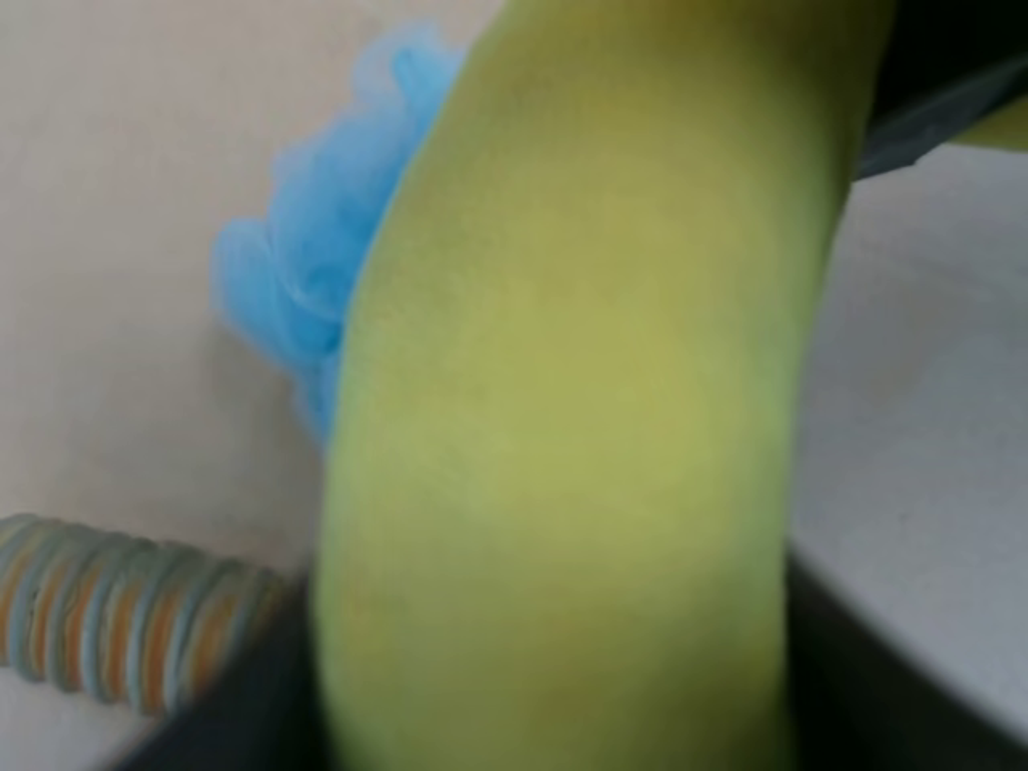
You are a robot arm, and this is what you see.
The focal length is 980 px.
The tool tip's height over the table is 24.7 cm.
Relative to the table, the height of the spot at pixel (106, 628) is 4.0 cm.
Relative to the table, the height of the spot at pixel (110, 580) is 3.6 cm.
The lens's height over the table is 36.6 cm.
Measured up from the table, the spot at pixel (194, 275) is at 0.0 cm.
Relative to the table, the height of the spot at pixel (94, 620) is 4.1 cm.
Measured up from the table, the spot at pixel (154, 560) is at 2.5 cm.
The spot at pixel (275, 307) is 8.6 cm above the table.
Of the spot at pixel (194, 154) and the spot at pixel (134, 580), the spot at pixel (134, 580) is higher.
